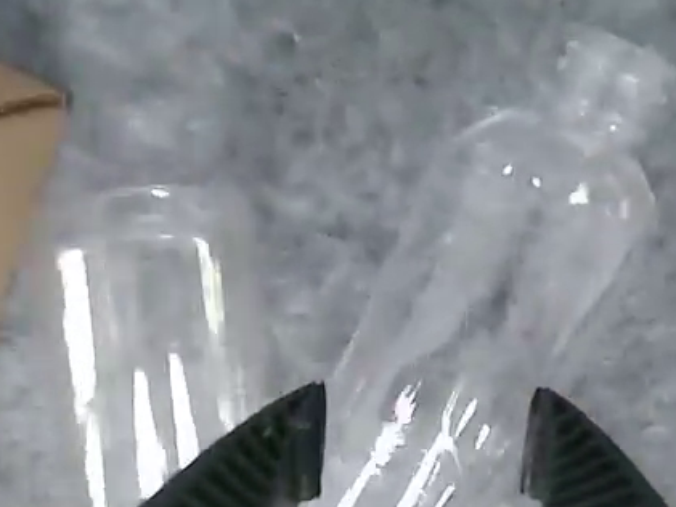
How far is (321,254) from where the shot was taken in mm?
164

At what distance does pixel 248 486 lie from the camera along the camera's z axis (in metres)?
0.105

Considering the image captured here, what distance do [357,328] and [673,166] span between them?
0.077 metres

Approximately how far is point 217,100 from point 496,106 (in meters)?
0.059

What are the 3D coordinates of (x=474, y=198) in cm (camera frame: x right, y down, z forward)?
(2.9, -1.2, 15.4)

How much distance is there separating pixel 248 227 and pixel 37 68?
0.055 metres

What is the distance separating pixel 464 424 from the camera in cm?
17.0

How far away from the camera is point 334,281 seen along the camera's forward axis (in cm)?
16.5

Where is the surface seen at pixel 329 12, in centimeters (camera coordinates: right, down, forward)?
(-0.1, -4.8, 15.0)

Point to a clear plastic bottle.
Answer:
(519, 247)

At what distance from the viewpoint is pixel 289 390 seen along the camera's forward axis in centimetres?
17.5

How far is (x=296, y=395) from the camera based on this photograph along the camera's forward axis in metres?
0.125

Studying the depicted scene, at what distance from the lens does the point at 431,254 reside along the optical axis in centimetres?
15.9

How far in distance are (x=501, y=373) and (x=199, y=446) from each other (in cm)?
7.9

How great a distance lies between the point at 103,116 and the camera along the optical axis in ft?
0.539
